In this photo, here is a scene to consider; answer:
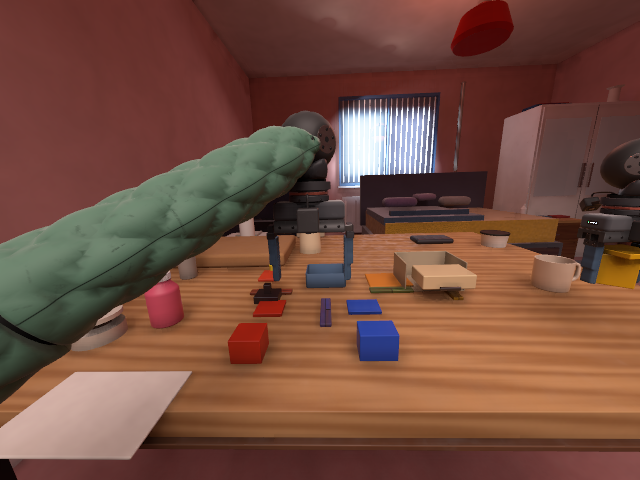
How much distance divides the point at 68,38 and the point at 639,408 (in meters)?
2.414

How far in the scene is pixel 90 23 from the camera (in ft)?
4.521

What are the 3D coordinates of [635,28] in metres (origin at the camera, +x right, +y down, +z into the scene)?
(4.079, -2.735, 3.040)

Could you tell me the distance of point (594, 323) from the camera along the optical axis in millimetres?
534

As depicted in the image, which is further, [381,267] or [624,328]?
[381,267]

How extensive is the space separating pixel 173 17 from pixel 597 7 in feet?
15.309

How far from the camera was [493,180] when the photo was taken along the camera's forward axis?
4.525 m

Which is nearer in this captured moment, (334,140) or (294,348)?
(334,140)

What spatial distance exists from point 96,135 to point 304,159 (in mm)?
1778

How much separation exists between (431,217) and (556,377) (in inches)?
95.87

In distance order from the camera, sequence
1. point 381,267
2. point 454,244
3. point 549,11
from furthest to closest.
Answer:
point 549,11
point 454,244
point 381,267

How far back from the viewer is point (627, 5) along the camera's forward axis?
8.948 feet

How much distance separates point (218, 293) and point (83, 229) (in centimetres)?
61.2

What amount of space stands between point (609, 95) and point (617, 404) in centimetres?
477.2

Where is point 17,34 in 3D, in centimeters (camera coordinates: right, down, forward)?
(-134.8, -91.6, 104.7)

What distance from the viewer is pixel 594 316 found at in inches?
22.06

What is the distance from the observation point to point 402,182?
3875 mm

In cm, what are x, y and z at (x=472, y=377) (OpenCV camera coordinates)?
(25.8, 23.2, 39.7)

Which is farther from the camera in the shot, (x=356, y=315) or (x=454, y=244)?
(x=454, y=244)

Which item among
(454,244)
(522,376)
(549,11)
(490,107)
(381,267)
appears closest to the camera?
(522,376)

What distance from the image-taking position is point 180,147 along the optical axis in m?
2.205

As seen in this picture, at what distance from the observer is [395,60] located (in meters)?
3.786

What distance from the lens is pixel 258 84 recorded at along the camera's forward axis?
13.976ft
